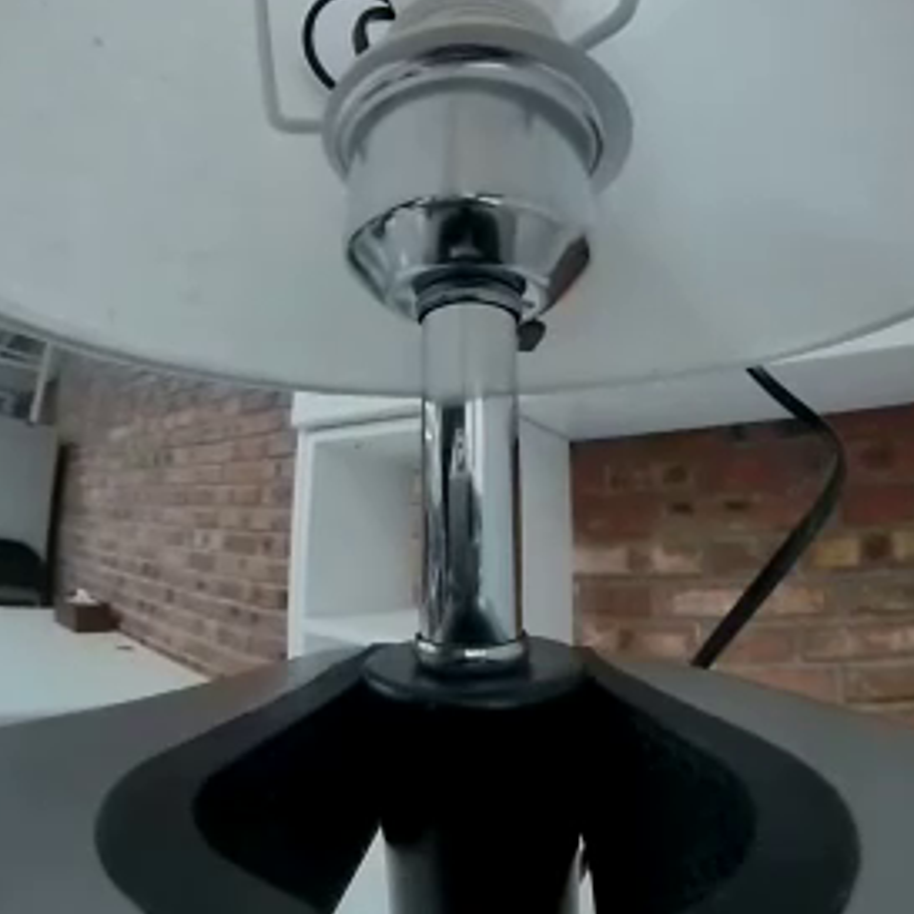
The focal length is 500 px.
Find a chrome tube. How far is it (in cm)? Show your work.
Position in the image: (470, 339)
Opposite edges: (423, 487), (513, 487)
Size in pixels = 513 − 423 = 90 px
Real size ≈ 1.6 cm
Depth = focal length × real size ÷ size in pixels = 500 × 1.6 ÷ 90 = 8.9 cm
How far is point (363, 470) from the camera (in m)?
0.709
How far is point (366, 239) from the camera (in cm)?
9.2
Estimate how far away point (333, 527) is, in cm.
64.0
